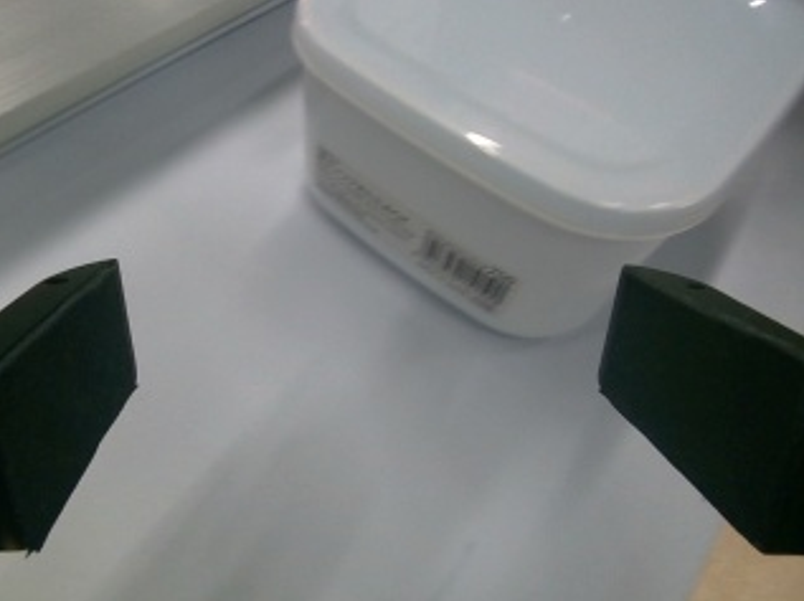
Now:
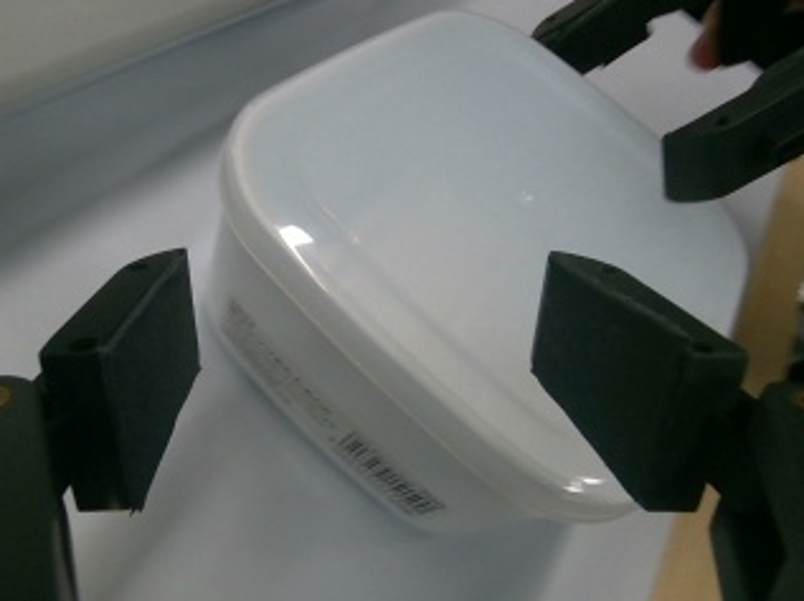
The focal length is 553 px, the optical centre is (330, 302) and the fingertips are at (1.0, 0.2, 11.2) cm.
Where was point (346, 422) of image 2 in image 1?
[421, 223]
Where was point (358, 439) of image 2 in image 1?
[434, 238]
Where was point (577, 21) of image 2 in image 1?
out of view
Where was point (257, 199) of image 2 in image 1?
[325, 38]
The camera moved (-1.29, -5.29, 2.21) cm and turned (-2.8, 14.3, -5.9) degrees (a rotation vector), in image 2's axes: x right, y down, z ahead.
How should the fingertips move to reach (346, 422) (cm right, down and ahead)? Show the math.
In image 1: (421, 223)
Lens distortion: small
Corrected for the turn = (421, 223) rotated by (2.8, -14.3, 5.9) degrees = (291, 199)
Parallax in y = 199 - 422 = -223 px
Pixels from centre = 199 - 302 = -103 px
Depth = (focal length * move down - pixels from centre * move ahead) / parallax = (553 * (-5.29) - (-103) * 2.21) / (-223) = (-2925.37 - (-227.63)) / (-223) = -2697.74 / (-223) = 12.1 cm
Right of the camera = (x - centre x) * depth / focal length = (346 - 330) * 12.1 / 553 = 0.4 cm
Down from the camera = (y - centre y) * depth / focal length = (422 - 302) * 12.1 / 553 = 2.6 cm
Offset = (right, down, depth) - fingertips = (0.4, 2.6, 12.1) - (1.0, 0.2, 11.2) = (-0.6, 2.4, 0.9) cm
Between the fingers? no
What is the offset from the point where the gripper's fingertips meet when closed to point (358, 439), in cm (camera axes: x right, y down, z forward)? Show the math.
In image 1: (434, 238)
Lens distortion: small
Corrected for the turn = (434, 238) rotated by (2.8, -14.3, 5.9) degrees = (303, 216)
Parallax in y = 216 - 439 = -223 px
Pixels from centre = 216 - 302 = -86 px
Depth = (focal length * move down - pixels from centre * move ahead) / parallax = (553 * (-5.29) - (-86) * 2.21) / (-223) = (-2925.37 - (-190.06)) / (-223) = -2735.31 / (-223) = 12.3 cm
Right of the camera = (x - centre x) * depth / focal length = (358 - 330) * 12.3 / 553 = 0.6 cm
Down from the camera = (y - centre y) * depth / focal length = (439 - 302) * 12.3 / 553 = 3.0 cm
Offset = (right, down, depth) - fingertips = (0.6, 3.0, 12.3) - (1.0, 0.2, 11.2) = (-0.4, 2.8, 1.1) cm
Between the fingers? no
